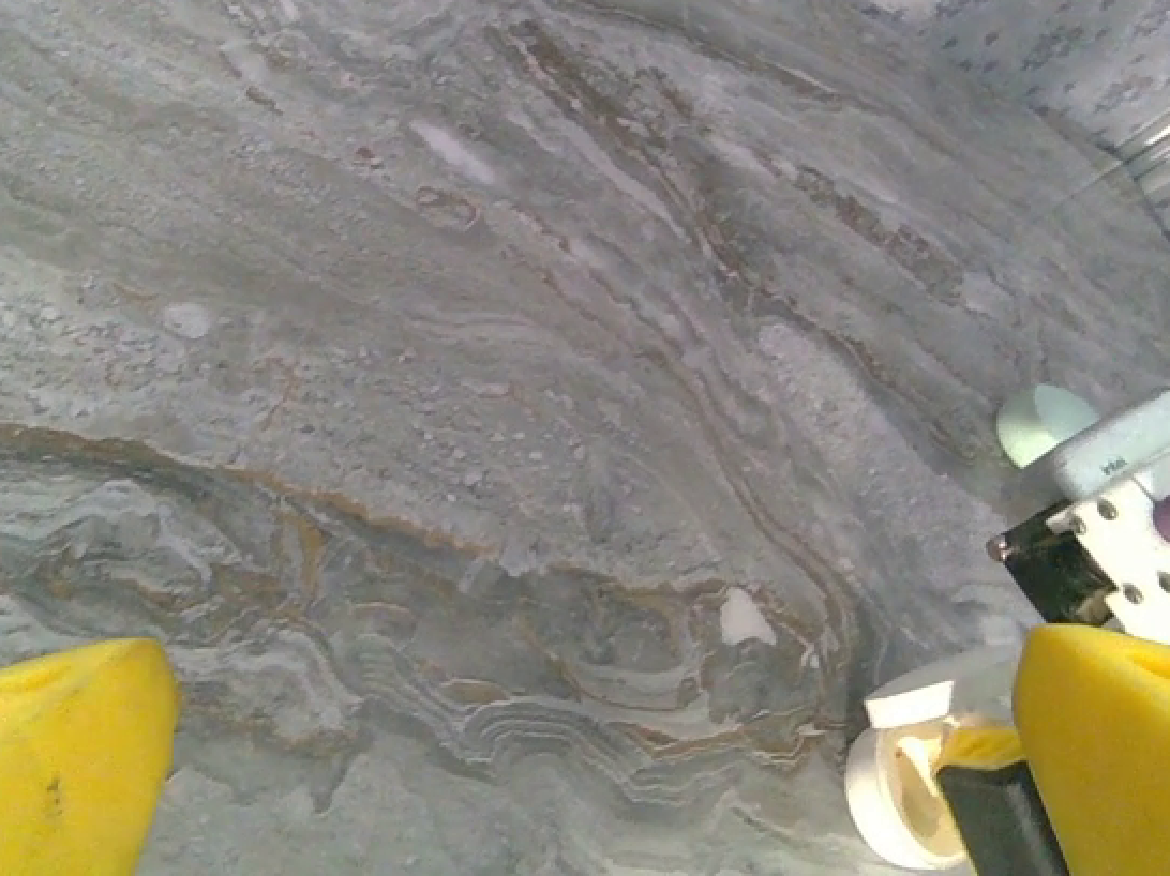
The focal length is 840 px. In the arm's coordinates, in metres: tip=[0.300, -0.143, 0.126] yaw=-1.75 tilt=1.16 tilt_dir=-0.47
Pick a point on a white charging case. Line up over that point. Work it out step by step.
White charging case: at (905, 776)
Where the gripper would land: (290, 804)
Gap right in the image ≈ 0.166 m
Gap up in the image ≈ 0.018 m
Image right, in the arm's axes = (cos(yaw), sin(yaw)) = (cos(-1.75), sin(-1.75)) = (-0.178, -0.984)
Image up, in the arm's axes = (-sin(yaw), cos(yaw)) = (0.984, -0.178)
Move = gap right * image right + gap up * image up = 0.166 * (-0.178, -0.984) + 0.018 * (0.984, -0.178) = (-0.012, -0.167) m
Goal = tip + move = (0.300, -0.143) + (-0.012, -0.167) = (0.288, -0.310) m
Length of the move = sqrt((-0.012)^2 + (-0.167)^2) = 0.167 m
Lined up before the move (within 0.02 m)? 0.167 >= 0.02, so no
